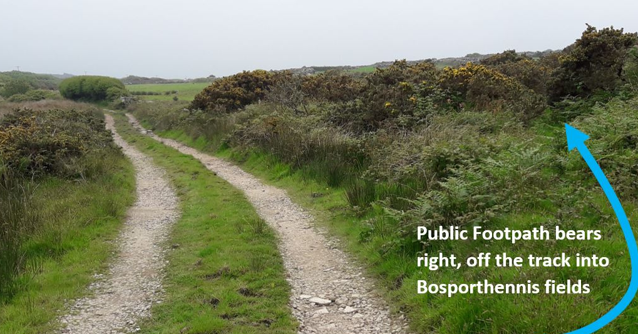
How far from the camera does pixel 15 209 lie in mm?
7890

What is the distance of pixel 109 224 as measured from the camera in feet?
28.6

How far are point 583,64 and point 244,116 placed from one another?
12838 mm

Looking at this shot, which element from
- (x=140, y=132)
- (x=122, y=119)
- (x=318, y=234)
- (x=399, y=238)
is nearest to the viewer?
(x=399, y=238)

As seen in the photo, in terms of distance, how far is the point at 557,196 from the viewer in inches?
227

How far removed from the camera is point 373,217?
7.55 metres

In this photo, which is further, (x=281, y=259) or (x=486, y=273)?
(x=281, y=259)

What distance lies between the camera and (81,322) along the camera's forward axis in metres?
5.12

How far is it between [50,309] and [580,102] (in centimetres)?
1189

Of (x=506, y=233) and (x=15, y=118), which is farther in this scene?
(x=15, y=118)

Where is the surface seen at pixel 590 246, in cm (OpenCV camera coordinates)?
(274, 79, 457)

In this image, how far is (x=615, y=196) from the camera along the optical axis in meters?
5.36

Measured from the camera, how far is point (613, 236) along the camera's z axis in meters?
4.71

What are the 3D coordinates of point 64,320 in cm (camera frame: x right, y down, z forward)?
(-290, 175, 516)

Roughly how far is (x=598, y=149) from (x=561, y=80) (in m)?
6.88

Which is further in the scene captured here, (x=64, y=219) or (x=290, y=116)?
(x=290, y=116)

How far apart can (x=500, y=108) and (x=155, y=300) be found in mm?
10306

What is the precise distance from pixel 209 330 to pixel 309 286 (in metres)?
1.62

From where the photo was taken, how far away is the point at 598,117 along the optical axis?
8.54 meters

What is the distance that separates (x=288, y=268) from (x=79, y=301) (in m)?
2.72

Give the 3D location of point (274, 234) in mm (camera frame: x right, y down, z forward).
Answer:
(-783, 1186, 7898)

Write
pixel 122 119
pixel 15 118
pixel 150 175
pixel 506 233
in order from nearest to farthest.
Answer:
pixel 506 233 < pixel 150 175 < pixel 15 118 < pixel 122 119

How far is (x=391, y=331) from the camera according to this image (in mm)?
4676
